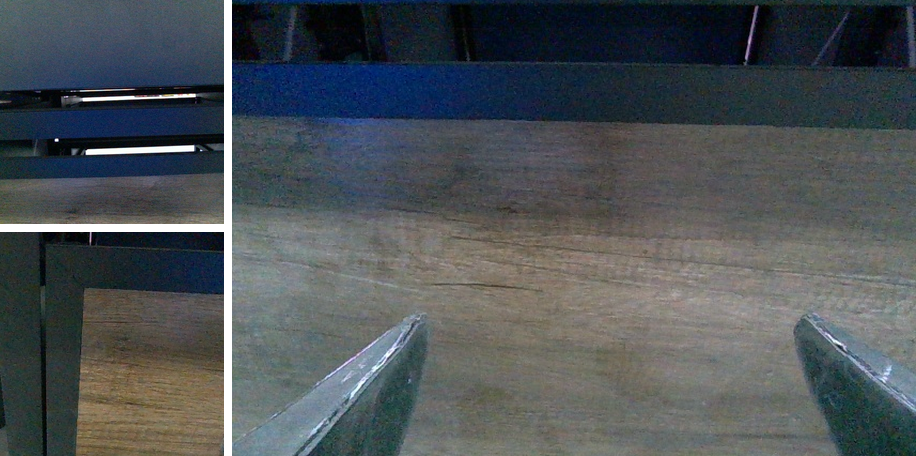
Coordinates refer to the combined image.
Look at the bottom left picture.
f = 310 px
Of the two, the spot at x=180, y=309 and the spot at x=87, y=402, the farther is the spot at x=87, y=402.
Along the camera's viewing axis, the spot at x=195, y=305 is 24 centimeters out.
A string stretched from the spot at x=87, y=402 to the spot at x=180, y=309 would measure 11 centimeters.
The camera sees the spot at x=115, y=383 at a depth of 27 centimeters.
The spot at x=149, y=298 is at a depth of 24 centimeters.
Measured from the camera, the spot at x=181, y=400 is 28 centimeters away.
Looking through the camera, the spot at x=203, y=424 is about 30 centimeters away.
